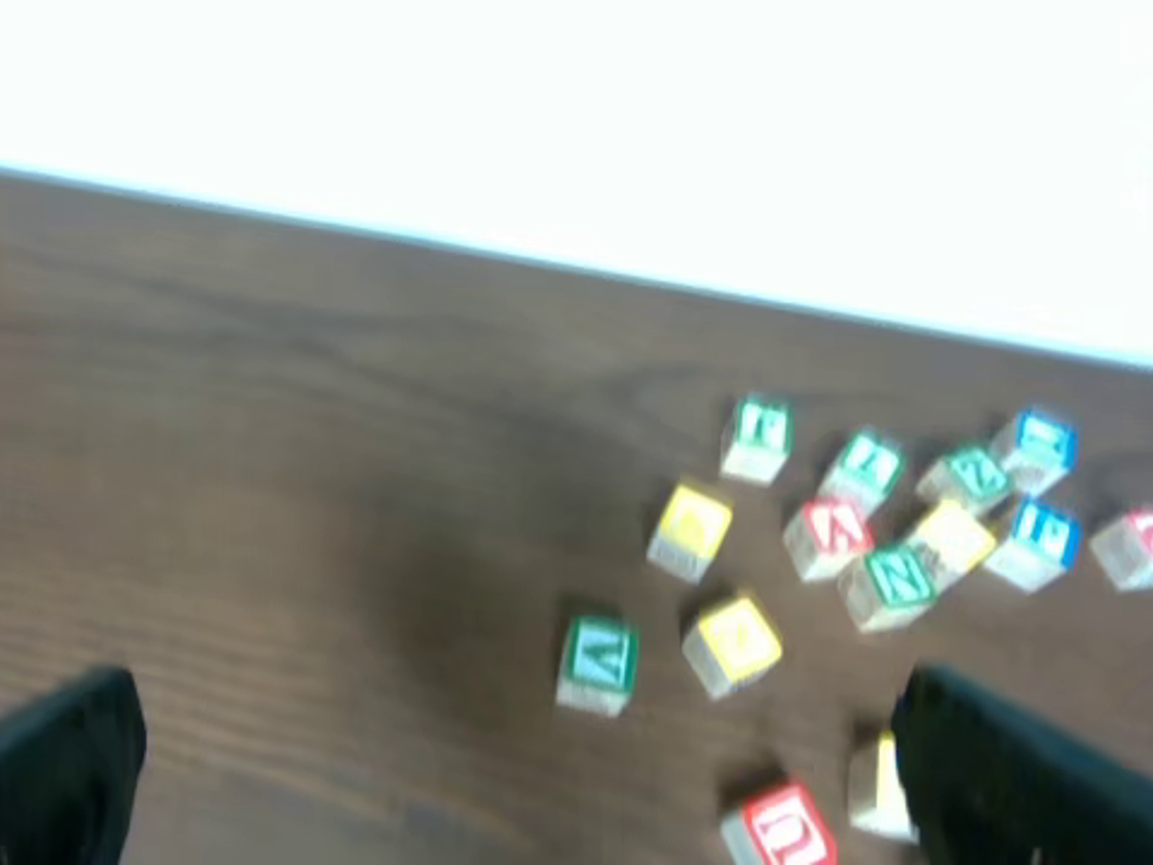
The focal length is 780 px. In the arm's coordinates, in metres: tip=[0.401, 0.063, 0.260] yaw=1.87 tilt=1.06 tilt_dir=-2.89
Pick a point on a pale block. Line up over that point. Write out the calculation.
Pale block: at (695, 517)
Spot straight below the gripper: below the image
Offset right in the image ≈ 0.114 m
Offset up in the image ≈ 0.163 m
Image right, in the arm's axes = (cos(yaw), sin(yaw)) = (cos(1.87), sin(1.87)) = (-0.295, 0.956)
Image up, in the arm's axes = (-sin(yaw), cos(yaw)) = (-0.956, -0.295)
Move = offset right * image right + offset up * image up = 0.114 * (-0.295, 0.956) + 0.163 * (-0.956, -0.295) = (-0.189, 0.061) m
New position = tip + move = (0.401, 0.063) + (-0.189, 0.061) = (0.212, 0.124) m
Distance to move = sqrt((-0.189)^2 + 0.061^2) = 0.199 m
Lined up before the move (within 0.02 m)? 0.199 >= 0.02, so no
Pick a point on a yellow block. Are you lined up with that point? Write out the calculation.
Yellow block: at (738, 635)
Spot straight below the gripper: below the image
Offset right in the image ≈ 0.127 m
Offset up in the image ≈ 0.102 m
Image right, in the arm's axes = (cos(yaw), sin(yaw)) = (cos(1.87), sin(1.87)) = (-0.295, 0.956)
Image up, in the arm's axes = (-sin(yaw), cos(yaw)) = (-0.956, -0.295)
Move = offset right * image right + offset up * image up = 0.127 * (-0.295, 0.956) + 0.102 * (-0.956, -0.295) = (-0.135, 0.091) m
New position = tip + move = (0.401, 0.063) + (-0.135, 0.091) = (0.266, 0.154) m
Distance to move = sqrt((-0.135)^2 + 0.091^2) = 0.163 m
Lined up (within 0.02 m)? 0.163 >= 0.02, so no
